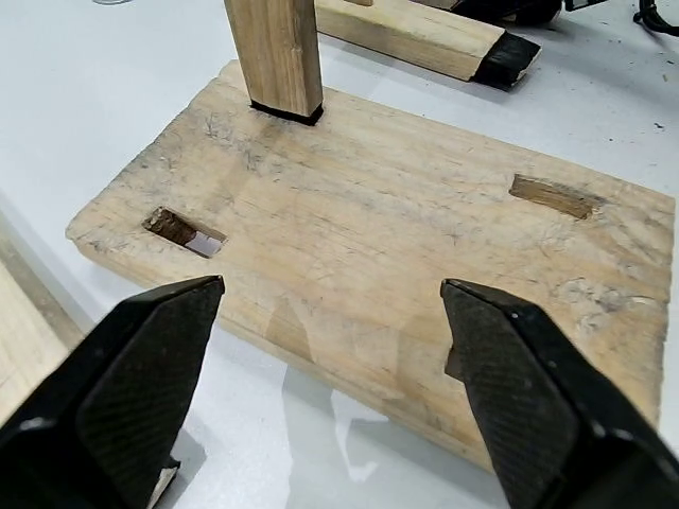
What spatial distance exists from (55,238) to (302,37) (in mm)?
160

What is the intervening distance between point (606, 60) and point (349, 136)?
0.225 m

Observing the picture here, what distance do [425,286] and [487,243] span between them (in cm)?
3.6

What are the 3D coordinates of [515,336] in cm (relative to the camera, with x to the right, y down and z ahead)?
(3.3, 1.2, 6.2)

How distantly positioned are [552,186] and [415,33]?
141 mm

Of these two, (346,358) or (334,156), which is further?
(334,156)

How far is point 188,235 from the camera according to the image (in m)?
0.152

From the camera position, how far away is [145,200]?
0.149m

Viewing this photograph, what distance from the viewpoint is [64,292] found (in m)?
0.155

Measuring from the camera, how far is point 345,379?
0.120 meters

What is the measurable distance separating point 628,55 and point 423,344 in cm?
29.8

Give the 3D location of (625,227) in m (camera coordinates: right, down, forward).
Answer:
(0.128, -0.020, 0.145)

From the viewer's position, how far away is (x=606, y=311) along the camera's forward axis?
0.417 ft

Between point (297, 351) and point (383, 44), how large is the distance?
22.0cm

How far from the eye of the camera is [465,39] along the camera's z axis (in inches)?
8.23

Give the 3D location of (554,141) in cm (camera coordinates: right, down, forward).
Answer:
(13.3, -8.2, 20.2)

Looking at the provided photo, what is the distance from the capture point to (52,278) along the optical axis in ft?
0.519

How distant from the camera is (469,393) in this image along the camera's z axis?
82 mm

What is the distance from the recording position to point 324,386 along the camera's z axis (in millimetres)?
138
